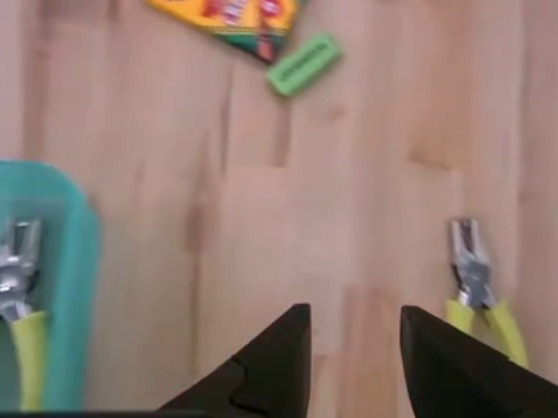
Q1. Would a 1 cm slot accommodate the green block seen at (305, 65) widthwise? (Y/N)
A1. N

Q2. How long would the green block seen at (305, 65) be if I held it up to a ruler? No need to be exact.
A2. ~6 cm

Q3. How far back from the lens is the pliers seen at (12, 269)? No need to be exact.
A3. ~26 cm

